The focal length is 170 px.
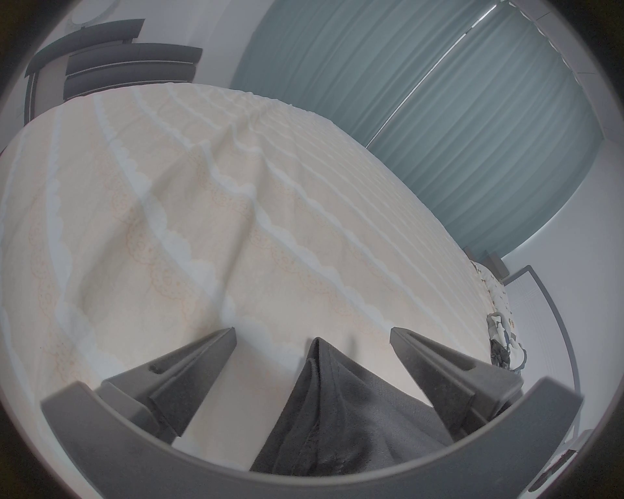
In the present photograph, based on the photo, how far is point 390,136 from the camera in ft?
3.504

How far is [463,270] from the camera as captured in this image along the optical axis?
1.925 ft

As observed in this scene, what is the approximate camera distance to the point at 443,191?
111.9 cm

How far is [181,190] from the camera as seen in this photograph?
111 mm

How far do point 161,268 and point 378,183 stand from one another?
55.7cm

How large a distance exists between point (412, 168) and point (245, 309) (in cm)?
149.9

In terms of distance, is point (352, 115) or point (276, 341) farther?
point (352, 115)

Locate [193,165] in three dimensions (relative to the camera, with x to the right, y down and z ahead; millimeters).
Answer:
(-109, -77, 125)

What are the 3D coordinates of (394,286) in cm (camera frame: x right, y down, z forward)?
(10.7, 4.8, 20.3)

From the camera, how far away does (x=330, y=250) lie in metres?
0.174

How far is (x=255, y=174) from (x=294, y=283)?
0.408ft

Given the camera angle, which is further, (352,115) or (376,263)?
(352,115)

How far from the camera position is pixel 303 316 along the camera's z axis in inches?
4.62

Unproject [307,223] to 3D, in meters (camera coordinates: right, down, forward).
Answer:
(-0.005, -0.029, 0.179)

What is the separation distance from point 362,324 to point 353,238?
10.8cm

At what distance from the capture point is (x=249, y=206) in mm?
140

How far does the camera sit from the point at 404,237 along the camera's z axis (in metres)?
0.330

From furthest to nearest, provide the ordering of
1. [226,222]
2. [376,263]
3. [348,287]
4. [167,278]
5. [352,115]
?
[352,115]
[376,263]
[348,287]
[226,222]
[167,278]

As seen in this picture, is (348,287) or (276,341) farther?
(348,287)

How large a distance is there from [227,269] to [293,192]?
5.09 inches

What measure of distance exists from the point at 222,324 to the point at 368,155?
0.969 meters

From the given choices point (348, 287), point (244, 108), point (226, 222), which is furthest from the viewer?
point (244, 108)

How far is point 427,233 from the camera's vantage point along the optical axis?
492 millimetres
